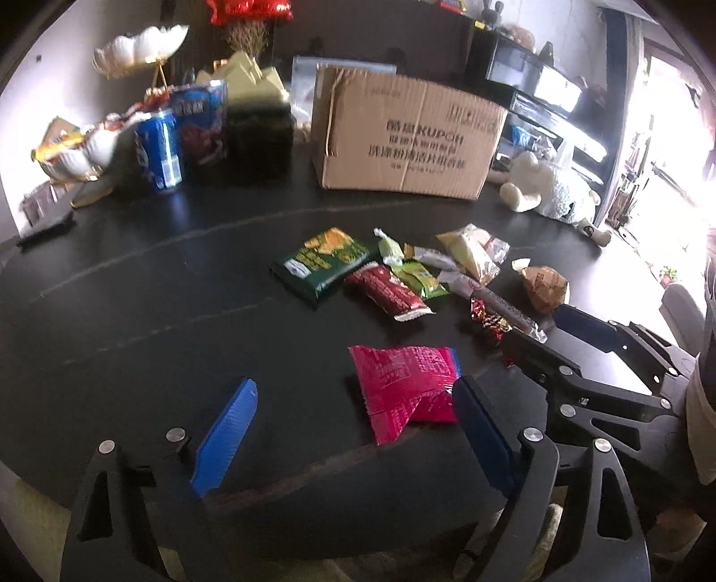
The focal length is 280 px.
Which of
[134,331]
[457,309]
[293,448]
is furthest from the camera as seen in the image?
[457,309]

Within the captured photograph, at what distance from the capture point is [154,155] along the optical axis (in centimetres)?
23.8

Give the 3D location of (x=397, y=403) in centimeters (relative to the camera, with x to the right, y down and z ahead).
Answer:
(2.2, 5.1, 13.4)

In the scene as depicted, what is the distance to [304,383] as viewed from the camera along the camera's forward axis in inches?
6.18

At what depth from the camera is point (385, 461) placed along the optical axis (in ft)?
0.434

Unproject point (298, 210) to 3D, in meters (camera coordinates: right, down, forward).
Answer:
(-0.061, -0.101, 0.279)

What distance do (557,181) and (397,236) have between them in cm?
36.0

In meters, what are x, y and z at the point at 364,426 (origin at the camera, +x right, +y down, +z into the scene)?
(0.005, 0.069, 0.145)

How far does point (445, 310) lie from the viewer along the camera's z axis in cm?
21.2

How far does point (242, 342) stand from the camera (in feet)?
0.552

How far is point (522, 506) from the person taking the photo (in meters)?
0.042

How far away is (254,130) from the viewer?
332 millimetres

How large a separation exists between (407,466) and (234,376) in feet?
0.373

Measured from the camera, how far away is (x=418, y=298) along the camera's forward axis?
0.194 meters

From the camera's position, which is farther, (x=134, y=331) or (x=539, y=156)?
(x=539, y=156)

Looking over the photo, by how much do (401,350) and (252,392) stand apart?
0.267 feet

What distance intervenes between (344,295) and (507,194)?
0.346 meters

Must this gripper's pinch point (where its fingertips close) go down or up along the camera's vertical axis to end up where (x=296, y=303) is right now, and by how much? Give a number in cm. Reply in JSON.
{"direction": "up", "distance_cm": 3.6}

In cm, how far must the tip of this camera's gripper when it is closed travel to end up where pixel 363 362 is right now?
2.1

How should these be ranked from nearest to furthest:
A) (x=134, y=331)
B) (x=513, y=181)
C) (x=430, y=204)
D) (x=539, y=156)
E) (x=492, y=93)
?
(x=134, y=331) < (x=430, y=204) < (x=513, y=181) < (x=539, y=156) < (x=492, y=93)

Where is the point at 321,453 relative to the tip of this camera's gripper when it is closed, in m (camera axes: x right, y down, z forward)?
(-0.017, 0.045, 0.001)

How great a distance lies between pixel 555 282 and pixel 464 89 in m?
1.860

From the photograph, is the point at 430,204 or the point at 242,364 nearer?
the point at 242,364

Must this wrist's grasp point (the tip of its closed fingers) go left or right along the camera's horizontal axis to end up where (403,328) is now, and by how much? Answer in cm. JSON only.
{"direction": "right", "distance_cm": 3.5}

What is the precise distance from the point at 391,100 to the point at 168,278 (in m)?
0.283

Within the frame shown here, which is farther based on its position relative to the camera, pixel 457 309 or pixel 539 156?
pixel 539 156

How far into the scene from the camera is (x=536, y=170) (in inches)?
14.64
